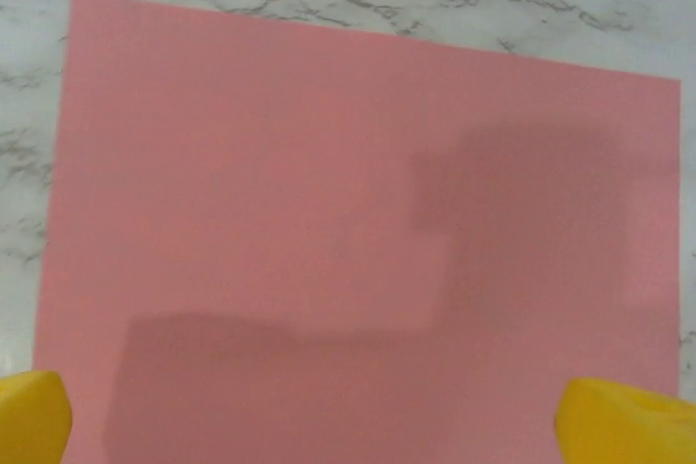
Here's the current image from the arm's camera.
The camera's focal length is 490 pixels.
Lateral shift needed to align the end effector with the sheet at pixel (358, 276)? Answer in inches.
right: 0.5 in
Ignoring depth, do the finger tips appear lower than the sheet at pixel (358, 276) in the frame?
yes
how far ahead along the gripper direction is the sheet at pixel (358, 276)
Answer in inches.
2.0 in
